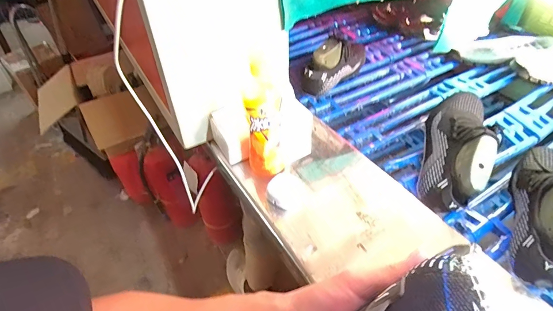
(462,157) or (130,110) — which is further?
(130,110)

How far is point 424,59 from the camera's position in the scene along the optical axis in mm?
997

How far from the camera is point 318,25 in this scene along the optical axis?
1.224m

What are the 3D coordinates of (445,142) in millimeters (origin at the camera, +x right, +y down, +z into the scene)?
(305, -24, 605)

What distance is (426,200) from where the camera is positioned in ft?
1.902

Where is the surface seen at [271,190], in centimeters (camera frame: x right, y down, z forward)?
(-0.9, 5.8, 54.9)

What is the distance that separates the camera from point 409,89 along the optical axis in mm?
908

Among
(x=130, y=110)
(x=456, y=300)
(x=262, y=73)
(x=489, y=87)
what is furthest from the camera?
(x=130, y=110)

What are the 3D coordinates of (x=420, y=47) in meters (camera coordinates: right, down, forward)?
(0.457, -0.344, 1.064)

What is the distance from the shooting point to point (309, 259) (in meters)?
0.472

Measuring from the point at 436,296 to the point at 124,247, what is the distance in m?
1.621

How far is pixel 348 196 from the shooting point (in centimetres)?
55.8

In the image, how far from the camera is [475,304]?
0.157m

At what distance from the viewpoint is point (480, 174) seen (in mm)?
523

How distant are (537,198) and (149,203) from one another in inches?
56.52

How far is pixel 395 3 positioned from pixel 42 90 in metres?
1.432

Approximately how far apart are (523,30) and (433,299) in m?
1.172

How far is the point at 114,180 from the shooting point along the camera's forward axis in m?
1.667

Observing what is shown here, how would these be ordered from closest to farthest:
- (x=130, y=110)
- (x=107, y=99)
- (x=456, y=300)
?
(x=456, y=300) < (x=107, y=99) < (x=130, y=110)

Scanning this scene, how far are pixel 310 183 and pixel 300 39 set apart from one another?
0.732m

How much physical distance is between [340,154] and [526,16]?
860 mm

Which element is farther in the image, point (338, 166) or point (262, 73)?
point (338, 166)

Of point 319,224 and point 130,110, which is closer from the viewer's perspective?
point 319,224
